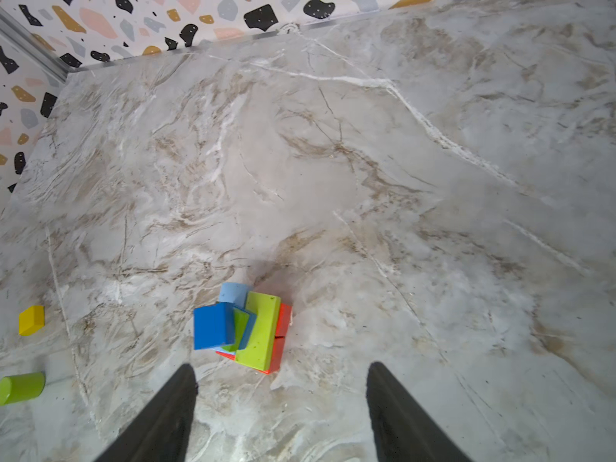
Input: What's the camera depth reading for the blue cube at (x=213, y=324)?
Output: about 19.7 cm
Input: the lime bar at (x=261, y=332) or the point at (x=337, y=164) nearer to camera
Output: the lime bar at (x=261, y=332)
Input: What's the depth of the point at (x=15, y=290) in this frame?
Output: about 38.0 cm
Input: From where this photo was taken, how far away is the lime cylinder at (x=20, y=387)?
Output: about 29.1 cm
Input: What's the depth to the point at (x=370, y=190)?
Output: about 29.9 cm
